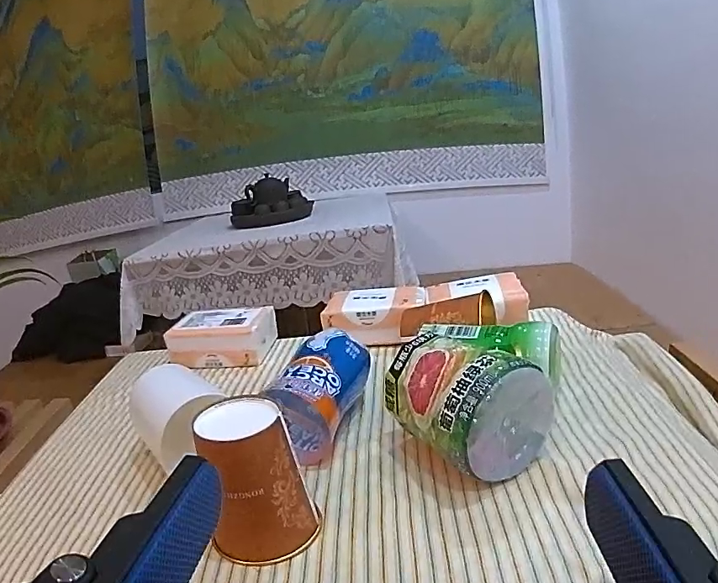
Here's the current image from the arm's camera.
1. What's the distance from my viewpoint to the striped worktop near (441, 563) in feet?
0.9
